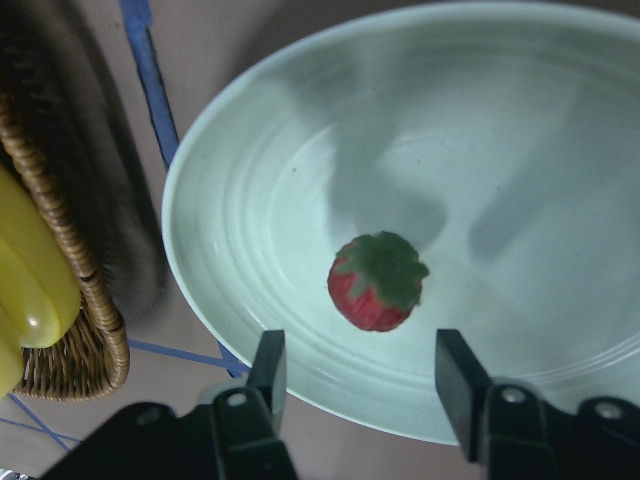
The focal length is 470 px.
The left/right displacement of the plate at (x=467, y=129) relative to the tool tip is 26 mm to the right.
